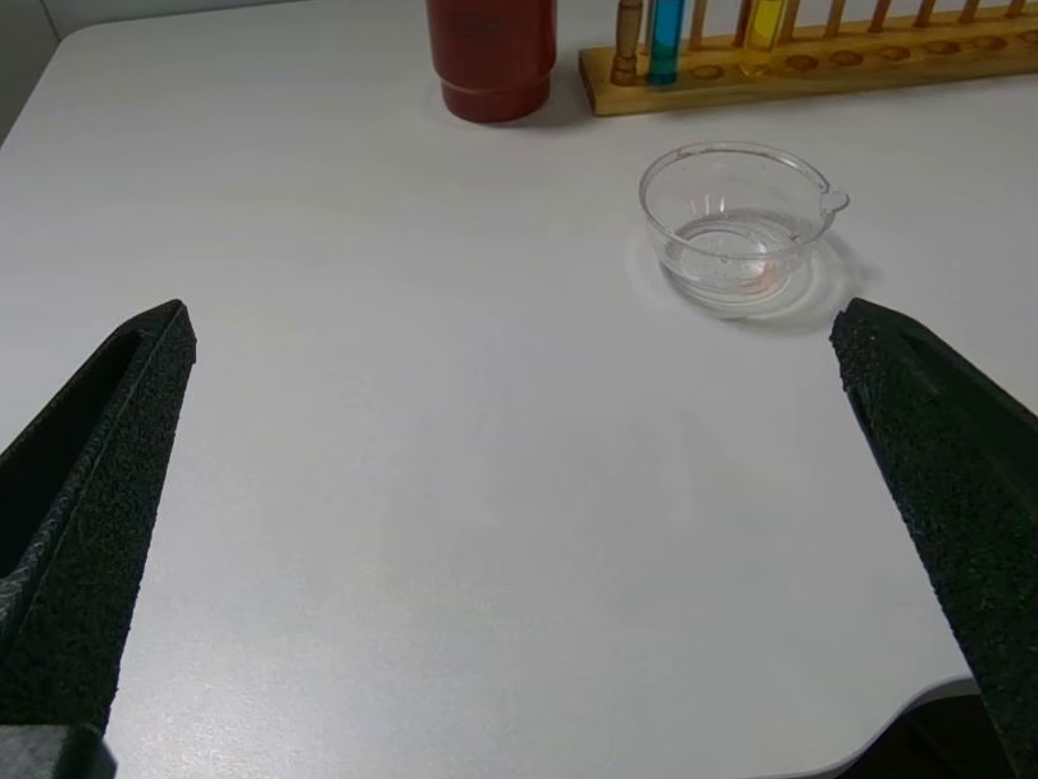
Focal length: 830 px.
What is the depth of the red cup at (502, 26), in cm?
48.1
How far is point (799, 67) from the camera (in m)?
0.505
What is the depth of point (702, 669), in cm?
27.3
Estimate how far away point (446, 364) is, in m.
0.378
